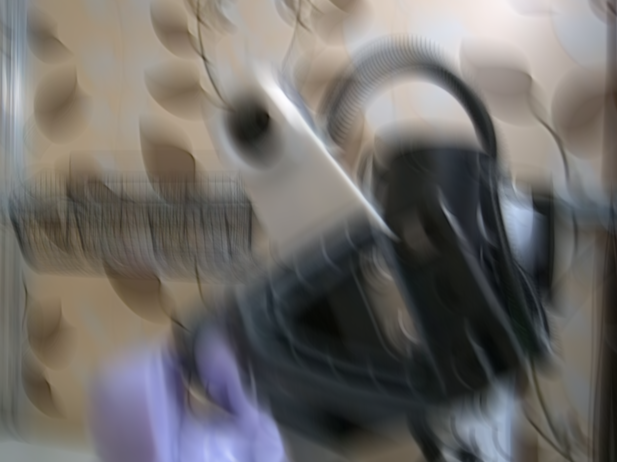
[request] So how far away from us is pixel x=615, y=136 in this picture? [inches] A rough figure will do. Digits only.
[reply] 28
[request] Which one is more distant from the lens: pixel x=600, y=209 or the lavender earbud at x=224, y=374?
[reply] pixel x=600, y=209
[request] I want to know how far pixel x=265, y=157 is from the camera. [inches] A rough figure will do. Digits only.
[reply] 7
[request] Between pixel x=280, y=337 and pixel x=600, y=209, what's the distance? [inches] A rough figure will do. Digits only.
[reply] 28
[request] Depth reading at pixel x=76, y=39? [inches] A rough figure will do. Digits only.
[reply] 32
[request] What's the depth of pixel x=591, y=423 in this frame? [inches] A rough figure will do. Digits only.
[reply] 28
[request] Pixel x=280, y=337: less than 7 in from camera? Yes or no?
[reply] Yes
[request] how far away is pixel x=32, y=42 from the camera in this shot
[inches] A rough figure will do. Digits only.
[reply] 33
